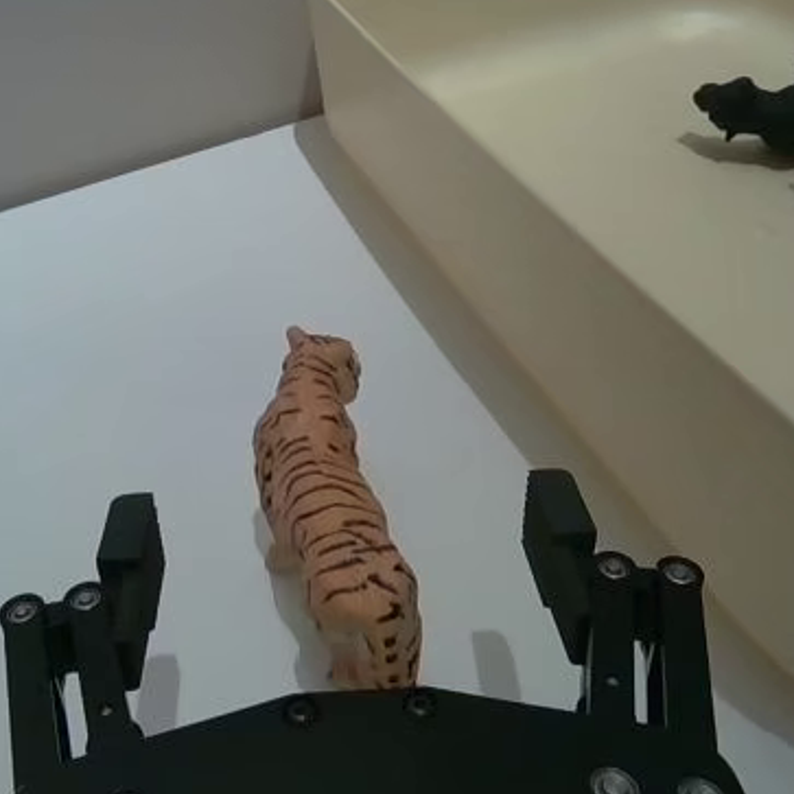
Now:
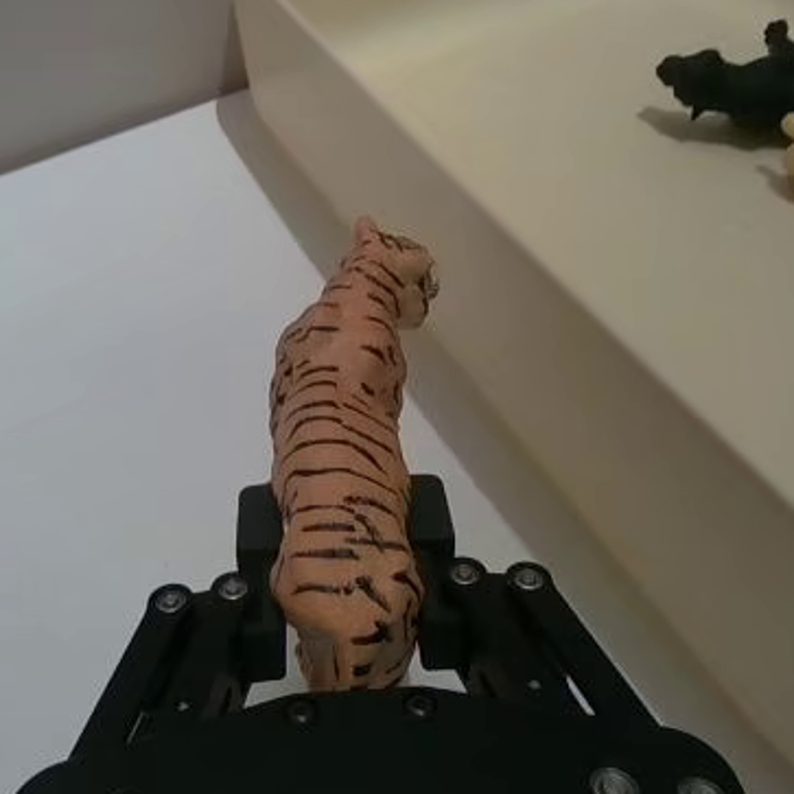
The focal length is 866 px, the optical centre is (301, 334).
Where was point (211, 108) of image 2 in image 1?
[288, 131]
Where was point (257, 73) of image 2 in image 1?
[331, 100]
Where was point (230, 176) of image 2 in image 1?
[305, 186]
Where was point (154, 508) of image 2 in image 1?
[227, 448]
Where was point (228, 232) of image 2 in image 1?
[301, 232]
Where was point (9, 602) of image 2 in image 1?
[102, 515]
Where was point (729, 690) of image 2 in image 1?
[730, 605]
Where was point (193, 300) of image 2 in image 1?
[268, 285]
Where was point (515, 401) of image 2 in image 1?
[546, 360]
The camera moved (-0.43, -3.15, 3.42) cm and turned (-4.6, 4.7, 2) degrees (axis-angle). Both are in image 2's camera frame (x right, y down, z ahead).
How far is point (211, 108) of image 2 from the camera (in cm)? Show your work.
Same point in image 1: (288, 131)
Lens distortion: small
Corrected for the turn = (288, 131) rotated by (4.6, -4.7, -2) degrees = (207, 57)
Shift in y = 57 - 108 = -51 px
Pixels from centre = 57 - 334 = -277 px
Depth = (focal length * move down - pixels from centre * move ahead) / shift = (866 * (-3.15) - (-277) * 3.42) / (-51) = (-2727.9 - (-947.34)) / (-51) = -1780.56 / (-51) = 34.9 cm
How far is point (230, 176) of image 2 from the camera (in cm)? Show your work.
Same point in image 1: (305, 186)
Lens distortion: small
Corrected for the turn = (305, 186) rotated by (4.6, -4.7, -2) degrees = (227, 114)
Shift in y = 114 - 176 = -62 px
Pixels from centre = 114 - 334 = -220 px
Depth = (focal length * move down - pixels from centre * move ahead) / shift = (866 * (-3.15) - (-220) * 3.42) / (-62) = (-2727.9 - (-752.4)) / (-62) = -1975.5 / (-62) = 31.9 cm
